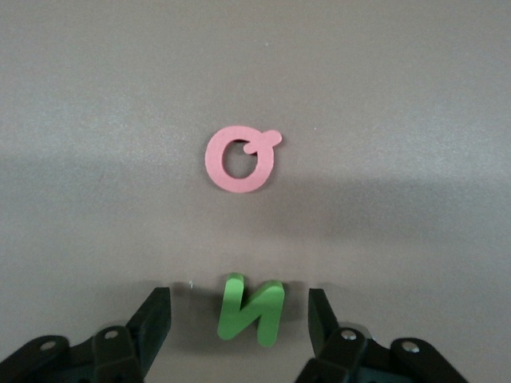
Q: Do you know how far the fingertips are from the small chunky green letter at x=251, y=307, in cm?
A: Distance is 1.4 centimeters.
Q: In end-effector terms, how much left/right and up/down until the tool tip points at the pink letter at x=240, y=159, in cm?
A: Correction is 0.2 centimeters right and 8.0 centimeters up.
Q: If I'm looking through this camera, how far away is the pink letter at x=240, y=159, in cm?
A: It's 15.5 centimeters away.
